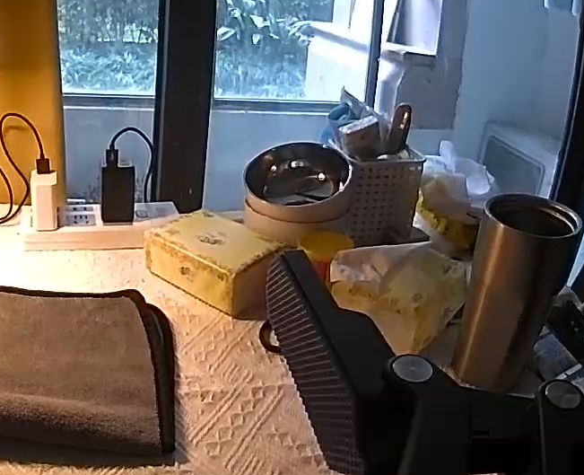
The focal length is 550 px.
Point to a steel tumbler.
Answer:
[519, 288]

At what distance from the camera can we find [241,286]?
1.692ft

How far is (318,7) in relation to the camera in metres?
2.270

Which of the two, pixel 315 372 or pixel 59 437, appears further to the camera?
pixel 59 437

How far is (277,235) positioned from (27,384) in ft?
0.943

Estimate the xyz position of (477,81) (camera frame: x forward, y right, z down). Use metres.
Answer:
(2.381, 0.884, -0.650)

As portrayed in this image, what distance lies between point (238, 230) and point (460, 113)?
6.936 ft

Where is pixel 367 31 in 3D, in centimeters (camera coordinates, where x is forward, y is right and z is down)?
(236.7, 37.2, -89.2)

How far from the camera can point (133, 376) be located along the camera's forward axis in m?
0.414

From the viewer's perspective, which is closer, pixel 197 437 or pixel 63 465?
pixel 63 465

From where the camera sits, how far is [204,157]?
0.777m

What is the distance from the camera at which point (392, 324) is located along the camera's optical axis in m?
0.486

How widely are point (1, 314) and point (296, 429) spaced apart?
27.3cm

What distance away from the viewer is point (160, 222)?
63.5 cm

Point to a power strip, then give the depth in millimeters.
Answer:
[92, 220], 603 millimeters

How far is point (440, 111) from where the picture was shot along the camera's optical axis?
2.419 m

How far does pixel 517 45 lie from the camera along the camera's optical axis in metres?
2.320

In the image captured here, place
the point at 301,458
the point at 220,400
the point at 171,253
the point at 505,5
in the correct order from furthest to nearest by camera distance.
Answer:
the point at 505,5 → the point at 171,253 → the point at 220,400 → the point at 301,458

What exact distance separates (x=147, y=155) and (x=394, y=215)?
396 millimetres
